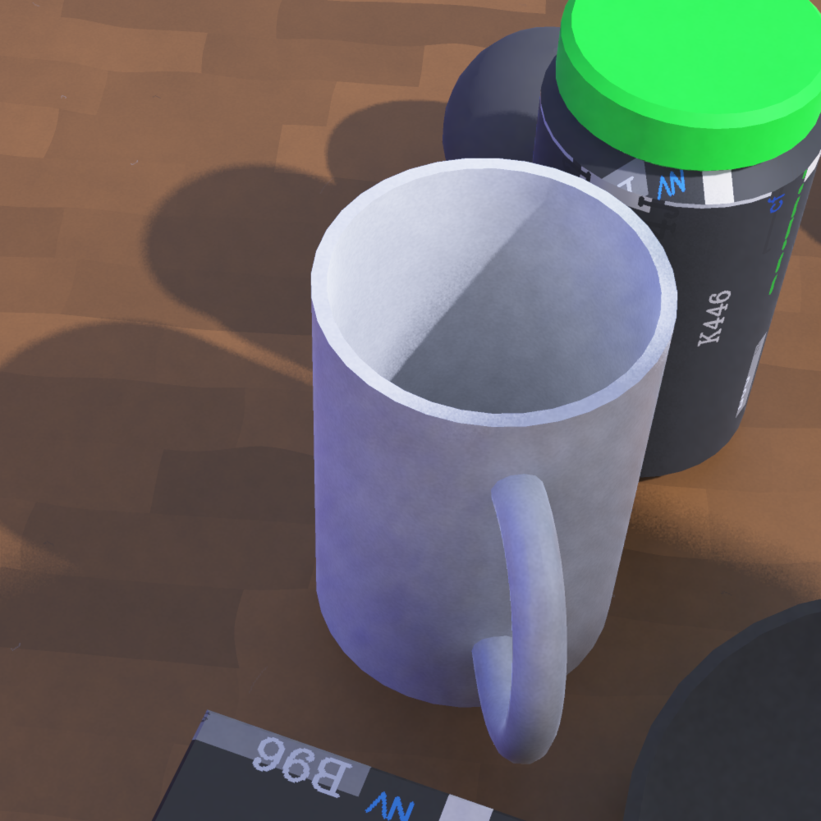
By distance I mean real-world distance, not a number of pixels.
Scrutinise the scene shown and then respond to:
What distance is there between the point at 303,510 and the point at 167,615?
4.3cm

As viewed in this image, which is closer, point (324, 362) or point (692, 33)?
point (324, 362)

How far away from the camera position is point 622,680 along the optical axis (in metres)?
0.386

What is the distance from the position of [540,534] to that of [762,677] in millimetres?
88

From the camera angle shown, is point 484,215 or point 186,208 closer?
point 484,215

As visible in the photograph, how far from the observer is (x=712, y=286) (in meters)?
0.364

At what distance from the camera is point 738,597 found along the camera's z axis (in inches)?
15.79

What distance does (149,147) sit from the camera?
1.612 ft

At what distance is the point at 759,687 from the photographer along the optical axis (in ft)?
1.199

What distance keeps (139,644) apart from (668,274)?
0.149 meters

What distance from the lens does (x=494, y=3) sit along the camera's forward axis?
53.8 centimetres

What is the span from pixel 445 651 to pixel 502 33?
0.779 ft

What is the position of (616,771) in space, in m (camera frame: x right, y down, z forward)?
(0.045, 0.079, 0.372)

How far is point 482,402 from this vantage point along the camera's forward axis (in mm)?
402

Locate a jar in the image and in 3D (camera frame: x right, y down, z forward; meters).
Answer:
(695, 175), at (0.057, -0.047, 0.343)

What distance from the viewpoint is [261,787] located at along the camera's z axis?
29.6cm

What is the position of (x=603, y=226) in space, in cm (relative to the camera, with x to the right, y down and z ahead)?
(3.9, -3.7, 34.3)

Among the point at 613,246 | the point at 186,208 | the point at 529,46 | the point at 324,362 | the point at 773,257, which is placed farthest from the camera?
the point at 186,208
